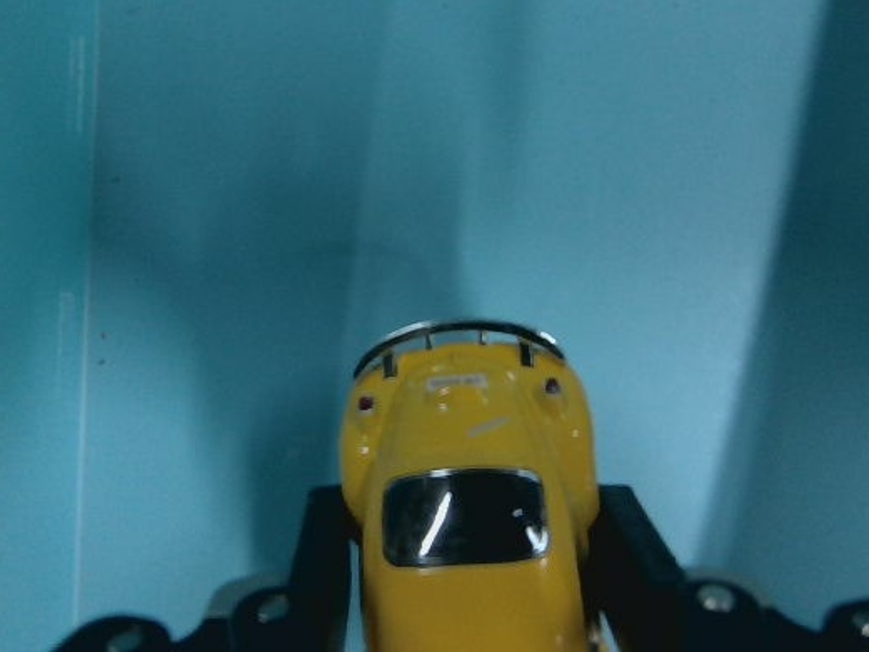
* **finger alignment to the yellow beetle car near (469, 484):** 0.3 centimetres left and 2.6 centimetres up.
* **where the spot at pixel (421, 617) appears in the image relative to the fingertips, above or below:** Below.
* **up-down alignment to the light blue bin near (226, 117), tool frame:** 8.8 centimetres up.
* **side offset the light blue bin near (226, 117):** 5.5 centimetres left.
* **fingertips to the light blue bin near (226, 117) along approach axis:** 2.6 centimetres.
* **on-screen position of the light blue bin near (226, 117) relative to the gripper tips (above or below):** Above.
